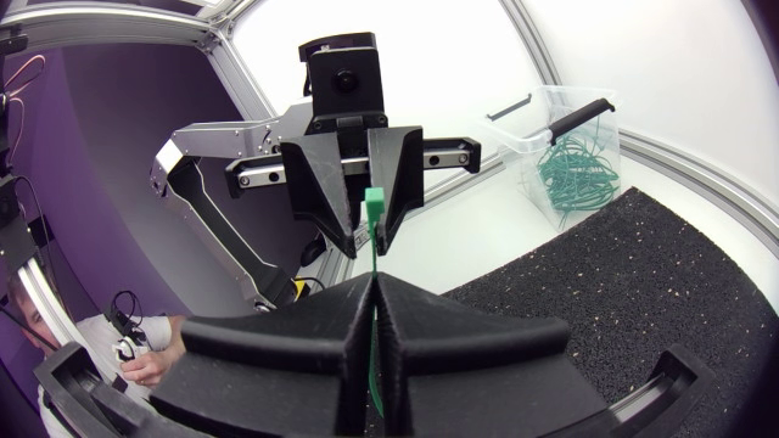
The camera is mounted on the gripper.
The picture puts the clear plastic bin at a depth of 0.659 m.
